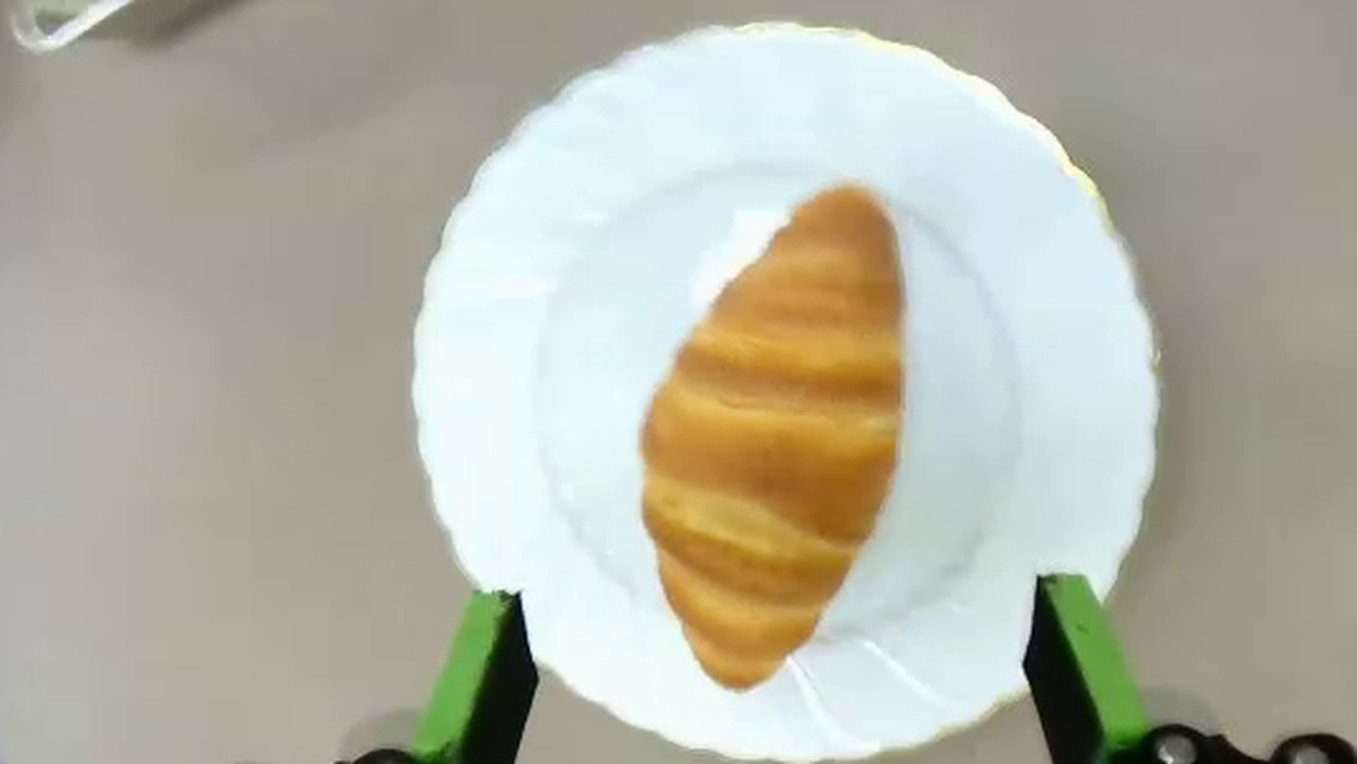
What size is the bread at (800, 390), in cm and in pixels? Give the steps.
Actual size ≈ 12.2 cm
Endpoints: (680, 618), (889, 223)
Apparent size = √((889 - 680)² + (618 - 223)²) = 447 px
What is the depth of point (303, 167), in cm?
29.4
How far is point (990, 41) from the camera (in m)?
0.236
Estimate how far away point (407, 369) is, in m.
0.297
